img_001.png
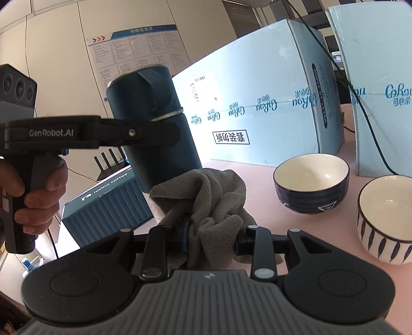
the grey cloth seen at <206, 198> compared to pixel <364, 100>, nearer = the grey cloth seen at <206, 198>
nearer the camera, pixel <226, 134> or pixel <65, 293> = pixel <65, 293>
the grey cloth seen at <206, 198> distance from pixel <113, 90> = 11.0 cm
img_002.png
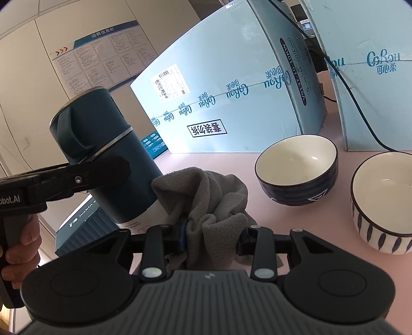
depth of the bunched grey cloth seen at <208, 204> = 12.2 cm
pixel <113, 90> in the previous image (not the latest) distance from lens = 12.8 cm
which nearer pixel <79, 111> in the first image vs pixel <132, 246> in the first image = pixel <132, 246> in the first image
